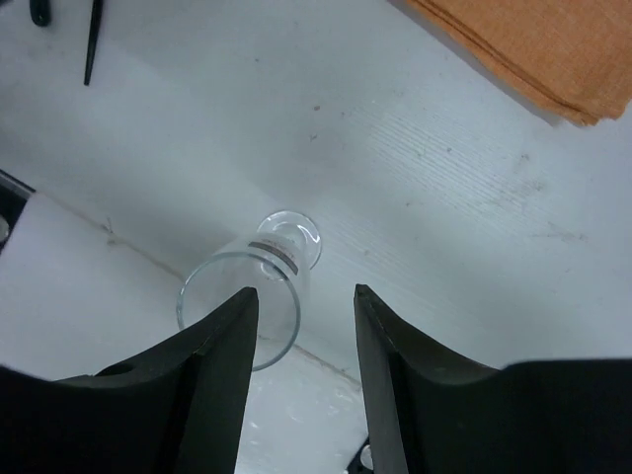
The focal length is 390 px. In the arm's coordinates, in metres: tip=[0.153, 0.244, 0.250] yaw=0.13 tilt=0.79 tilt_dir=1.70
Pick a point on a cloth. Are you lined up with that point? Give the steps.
Cloth: pixel (563, 51)
Where the gripper would land if it went straight down: (314, 241)
Gap right in the picture: about 0.219 m
Gap up in the picture: about 0.165 m
Picture right, in the arm's axes = (cos(yaw), sin(yaw)) = (cos(0.13), sin(0.13)) = (0.992, 0.130)
Picture up, in the arm's axes = (-sin(yaw), cos(yaw)) = (-0.130, 0.992)
Move = gap right * picture right + gap up * picture up = 0.219 * (0.992, 0.130) + 0.165 * (-0.130, 0.992) = (0.196, 0.192) m
Goal = tip + move = (0.153, 0.244) + (0.196, 0.192) = (0.349, 0.436) m
Length of the move = sqrt(0.196^2 + 0.192^2) = 0.274 m
Lined up (within 0.02 m)? 0.274 >= 0.02, so no
